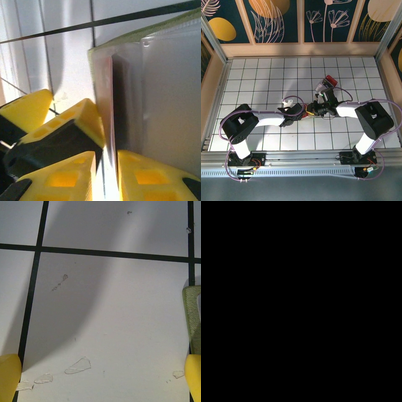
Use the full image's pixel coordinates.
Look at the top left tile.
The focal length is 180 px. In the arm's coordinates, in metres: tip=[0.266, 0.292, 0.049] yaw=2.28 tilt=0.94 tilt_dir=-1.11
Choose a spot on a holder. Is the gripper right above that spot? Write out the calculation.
Holder: at (161, 33)
Spot straight below the gripper: (147, 139)
Offset right in the picture ≈ 0.005 m
Offset up in the picture ≈ 0.063 m
Picture right, in the arm's axes = (cos(yaw), sin(yaw)) = (cos(2.28), sin(2.28)) = (-0.651, 0.759)
Picture up, in the arm's axes = (-sin(yaw), cos(yaw)) = (-0.759, -0.651)
Move = offset right · picture right + offset up · picture up = 0.005 · (-0.651, 0.759) + 0.063 · (-0.759, -0.651) = (-0.051, -0.037) m
New position = tip + move = (0.266, 0.292) + (-0.051, -0.037) = (0.215, 0.255) m
Length of the move = √((-0.051)² + (-0.037)²) = 0.063 m
Lined up (within 0.02 m)? 0.063 ≥ 0.02, so no
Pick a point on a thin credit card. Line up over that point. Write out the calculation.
Thin credit card: at (108, 95)
Spot straight below the gripper: (147, 139)
Offset right in the picture ≈ -0.029 m
Offset up in the picture ≈ 0.023 m
Picture right, in the arm's axes = (cos(yaw), sin(yaw)) = (cos(2.28), sin(2.28)) = (-0.651, 0.759)
Picture up, in the arm's axes = (-sin(yaw), cos(yaw)) = (-0.759, -0.651)
Move = offset right · picture right + offset up · picture up = -0.029 · (-0.651, 0.759) + 0.023 · (-0.759, -0.651) = (0.001, -0.037) m
New position = tip + move = (0.266, 0.292) + (0.001, -0.037) = (0.267, 0.255) m
Length of the move = √(0.001² + (-0.037)²) = 0.037 m
Already lined up (within 0.02 m)? 0.037 ≥ 0.02, so no
